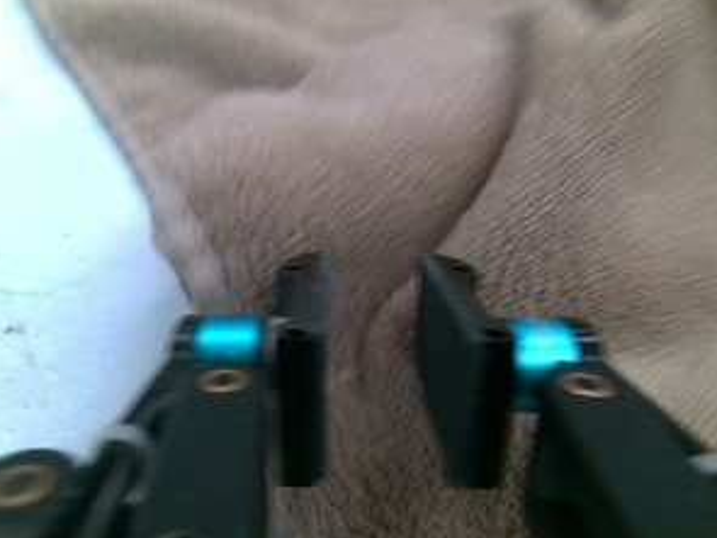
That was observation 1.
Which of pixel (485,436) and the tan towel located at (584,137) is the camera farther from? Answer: the tan towel located at (584,137)
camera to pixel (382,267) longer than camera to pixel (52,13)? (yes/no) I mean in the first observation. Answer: no
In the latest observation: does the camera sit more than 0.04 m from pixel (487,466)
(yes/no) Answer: yes
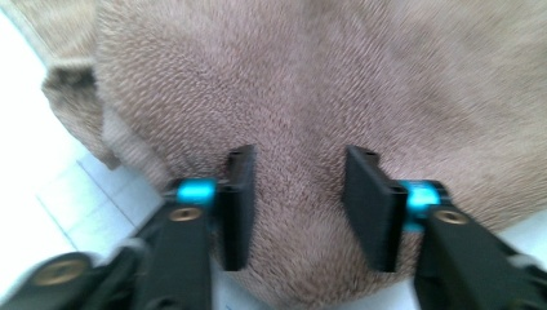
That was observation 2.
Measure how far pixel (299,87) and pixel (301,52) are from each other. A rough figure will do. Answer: around 0.02 m
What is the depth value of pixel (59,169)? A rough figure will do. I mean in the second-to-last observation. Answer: around 0.17 m
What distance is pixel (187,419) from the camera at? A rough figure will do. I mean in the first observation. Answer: around 0.06 m
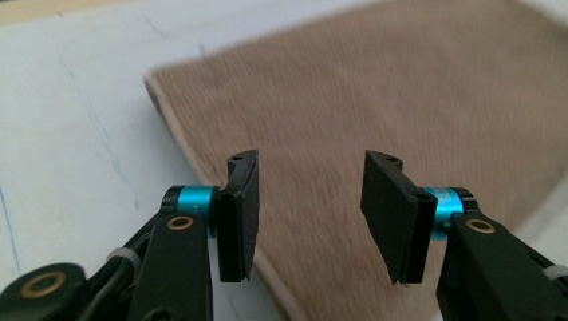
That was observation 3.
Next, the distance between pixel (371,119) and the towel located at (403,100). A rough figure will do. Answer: around 0.03 m
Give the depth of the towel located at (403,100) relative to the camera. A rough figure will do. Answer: around 0.19 m
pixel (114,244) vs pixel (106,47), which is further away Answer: pixel (106,47)
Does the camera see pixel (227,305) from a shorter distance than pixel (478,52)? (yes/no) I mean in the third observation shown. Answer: yes
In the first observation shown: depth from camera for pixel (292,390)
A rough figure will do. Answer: around 0.08 m
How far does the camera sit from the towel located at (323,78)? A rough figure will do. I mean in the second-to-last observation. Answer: around 0.12 m
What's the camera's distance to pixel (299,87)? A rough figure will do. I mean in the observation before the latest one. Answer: around 0.12 m
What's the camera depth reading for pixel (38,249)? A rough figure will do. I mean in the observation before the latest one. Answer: around 0.11 m
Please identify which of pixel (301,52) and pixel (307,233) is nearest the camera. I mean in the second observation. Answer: pixel (307,233)
